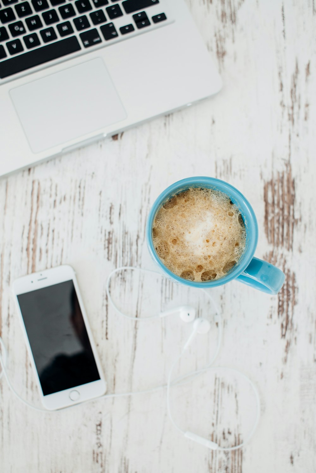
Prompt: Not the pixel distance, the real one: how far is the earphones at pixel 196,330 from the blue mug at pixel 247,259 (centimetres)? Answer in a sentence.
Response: Between the earphones at pixel 196,330 and the blue mug at pixel 247,259, the distance is 12.1 centimeters.

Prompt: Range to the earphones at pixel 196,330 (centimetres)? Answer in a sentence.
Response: The range from the camera to the earphones at pixel 196,330 is 48.5 centimeters.

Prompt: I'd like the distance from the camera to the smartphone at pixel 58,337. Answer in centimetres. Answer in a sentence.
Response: The smartphone at pixel 58,337 has a depth from the camera of 48.8 centimeters.

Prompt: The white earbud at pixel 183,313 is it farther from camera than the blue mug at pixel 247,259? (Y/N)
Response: Y

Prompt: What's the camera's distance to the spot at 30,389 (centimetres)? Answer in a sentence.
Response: The spot at 30,389 lies at roughly 48.6 centimeters from the camera.

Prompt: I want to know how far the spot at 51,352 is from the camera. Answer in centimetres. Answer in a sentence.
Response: The distance between the lens and the spot at 51,352 is 48.5 centimeters.

